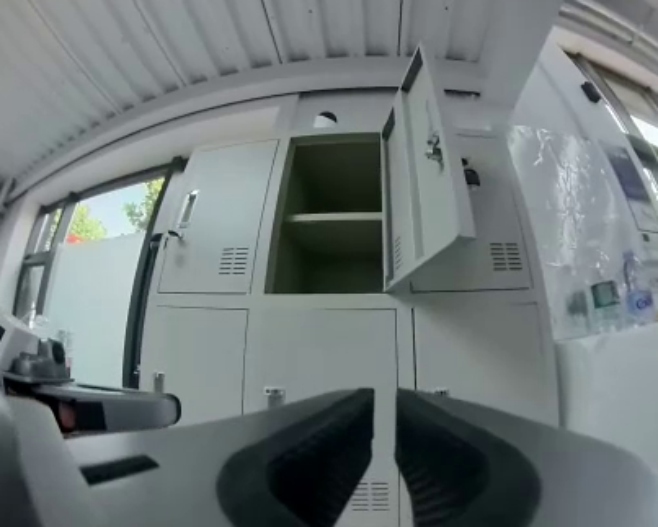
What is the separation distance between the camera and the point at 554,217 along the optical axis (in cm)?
48.3

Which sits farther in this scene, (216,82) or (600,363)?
(216,82)

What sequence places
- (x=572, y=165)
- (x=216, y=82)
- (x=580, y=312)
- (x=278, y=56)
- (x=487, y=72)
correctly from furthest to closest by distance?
(x=216, y=82) → (x=278, y=56) → (x=487, y=72) → (x=572, y=165) → (x=580, y=312)

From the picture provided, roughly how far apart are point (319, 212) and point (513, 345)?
76.2cm

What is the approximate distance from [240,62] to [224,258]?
1.552 meters

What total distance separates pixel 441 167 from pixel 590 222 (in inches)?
23.16

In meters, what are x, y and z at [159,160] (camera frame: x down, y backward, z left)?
(-0.819, -1.806, 1.400)

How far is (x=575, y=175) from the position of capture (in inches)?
20.03

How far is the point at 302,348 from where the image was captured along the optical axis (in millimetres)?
448

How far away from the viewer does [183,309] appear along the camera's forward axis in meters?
0.530

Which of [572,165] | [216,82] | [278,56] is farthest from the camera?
[216,82]

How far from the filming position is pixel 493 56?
91.7 cm

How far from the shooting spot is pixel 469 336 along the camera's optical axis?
391 mm

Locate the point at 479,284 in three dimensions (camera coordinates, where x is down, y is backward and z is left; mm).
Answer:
(41, -418, -288)

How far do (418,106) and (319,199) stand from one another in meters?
0.542

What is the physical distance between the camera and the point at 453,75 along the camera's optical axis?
1.111 m

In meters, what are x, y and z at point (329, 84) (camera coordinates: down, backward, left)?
(-1.062, -1.297, 0.038)

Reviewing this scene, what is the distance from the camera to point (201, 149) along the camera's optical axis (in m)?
0.696

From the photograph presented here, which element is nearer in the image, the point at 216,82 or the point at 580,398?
the point at 580,398

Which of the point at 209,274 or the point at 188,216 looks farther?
the point at 188,216

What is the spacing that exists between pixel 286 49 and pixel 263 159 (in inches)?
48.13

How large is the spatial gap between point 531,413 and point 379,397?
292 mm

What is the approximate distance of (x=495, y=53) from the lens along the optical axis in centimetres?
89.9
